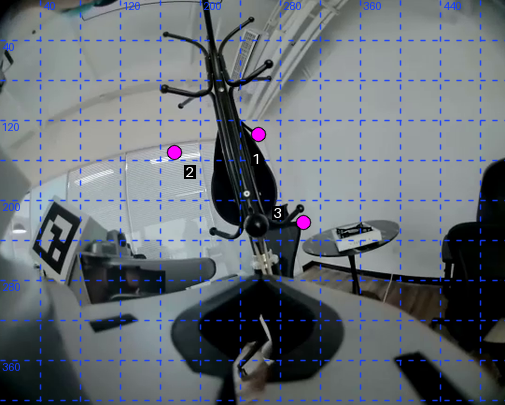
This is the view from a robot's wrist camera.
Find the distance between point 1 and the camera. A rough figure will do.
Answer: about 2.3 m
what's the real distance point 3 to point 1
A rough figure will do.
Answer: about 1.7 m
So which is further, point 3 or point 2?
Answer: point 3
